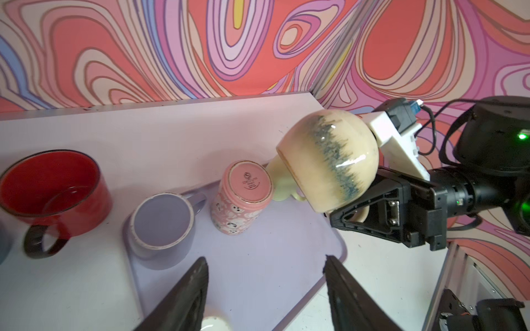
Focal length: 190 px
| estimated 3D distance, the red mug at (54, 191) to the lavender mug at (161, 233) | 19.0 cm |
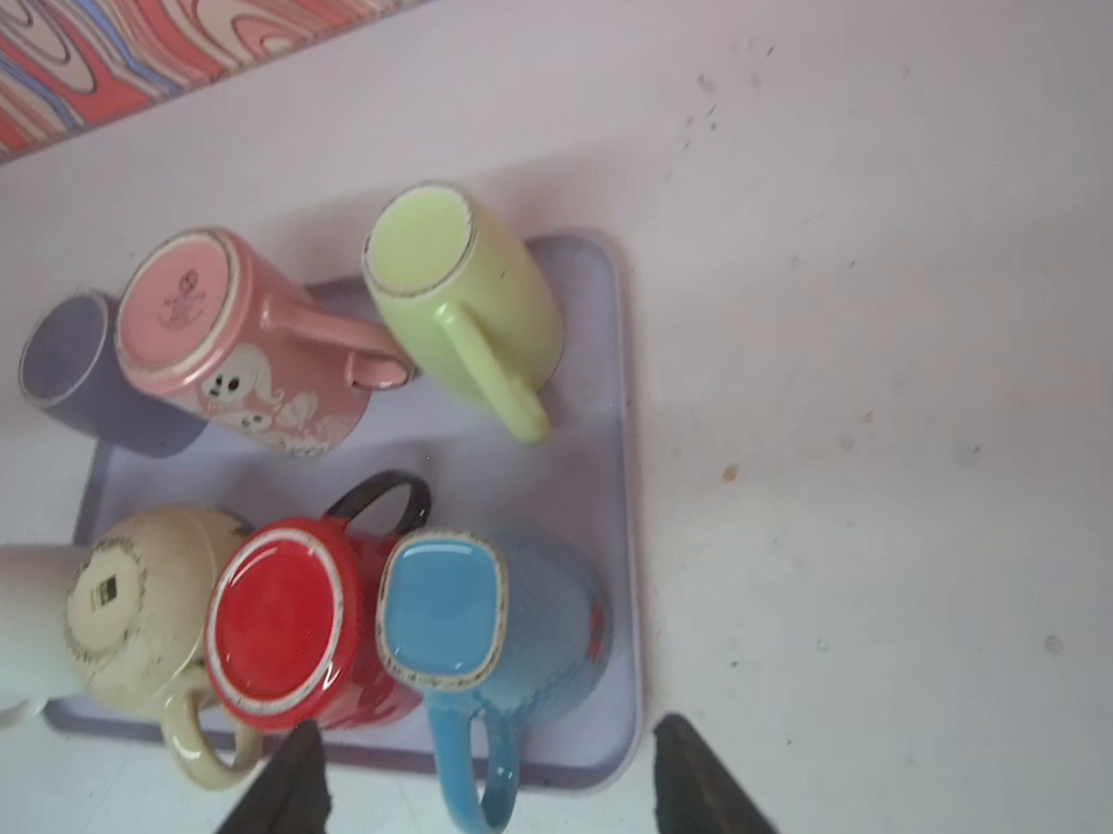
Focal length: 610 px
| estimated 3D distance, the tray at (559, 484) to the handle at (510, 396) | 6.4 cm |
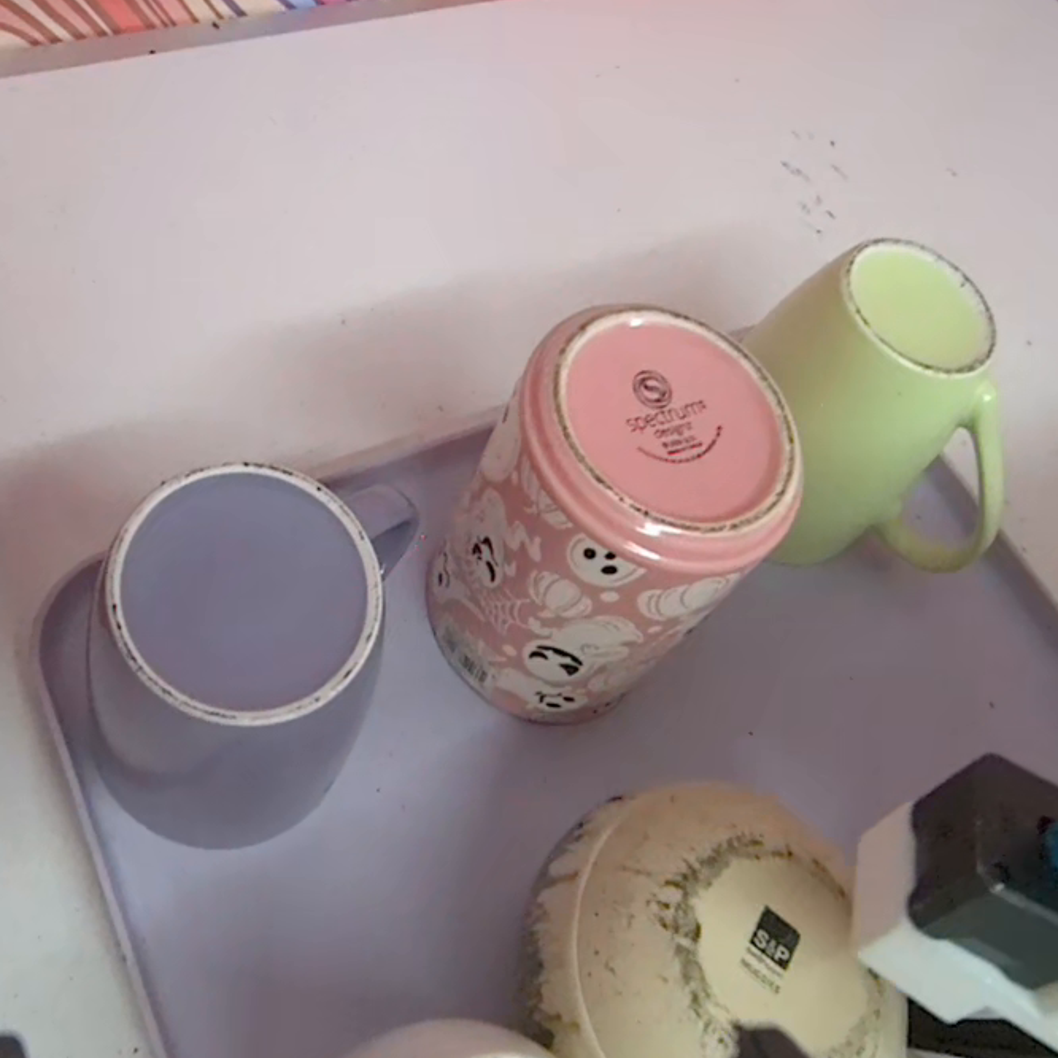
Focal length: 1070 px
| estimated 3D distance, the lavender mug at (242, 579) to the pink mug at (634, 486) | 10.9 cm |
